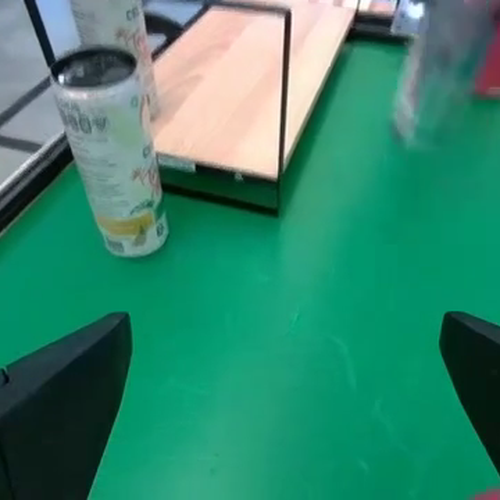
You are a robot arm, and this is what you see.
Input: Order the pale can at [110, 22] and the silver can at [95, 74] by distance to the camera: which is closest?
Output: the silver can
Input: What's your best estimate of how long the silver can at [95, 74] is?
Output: about 6.1 in
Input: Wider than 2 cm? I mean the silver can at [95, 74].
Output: yep
